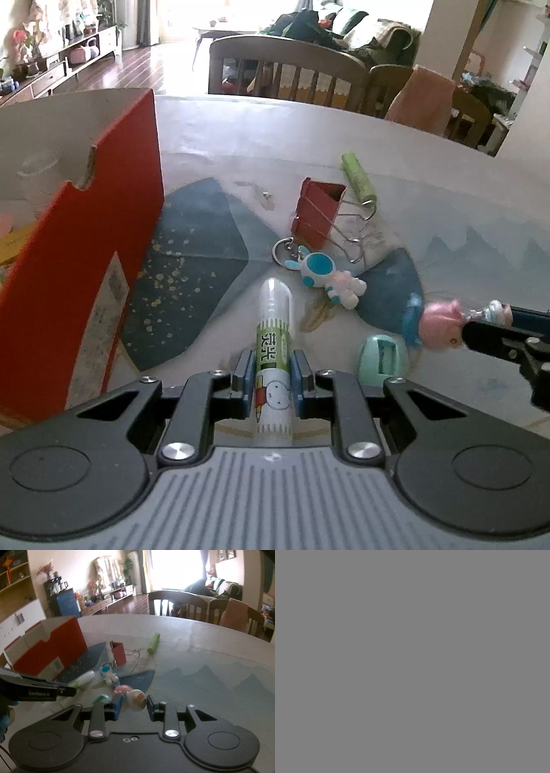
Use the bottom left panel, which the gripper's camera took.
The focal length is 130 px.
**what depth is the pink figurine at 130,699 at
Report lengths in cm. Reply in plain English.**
The camera sees the pink figurine at 130,699 at a depth of 12.9 cm.

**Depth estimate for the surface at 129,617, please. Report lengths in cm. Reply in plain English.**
The surface at 129,617 has a depth from the camera of 51.2 cm.

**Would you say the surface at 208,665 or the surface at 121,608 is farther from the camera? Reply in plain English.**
Between the surface at 208,665 and the surface at 121,608, the one lying at greater depth is the surface at 121,608.

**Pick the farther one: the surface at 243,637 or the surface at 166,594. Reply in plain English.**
Depth comparison of the surface at 243,637 and the surface at 166,594: the farther is the surface at 166,594.

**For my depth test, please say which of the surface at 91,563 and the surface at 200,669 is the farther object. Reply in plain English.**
When the surface at 91,563 and the surface at 200,669 are compared by camera distance, the farther is the surface at 91,563.

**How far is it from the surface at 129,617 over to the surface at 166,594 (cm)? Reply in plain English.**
The segment joining the surface at 129,617 and the surface at 166,594 has a length of 50.7 cm.

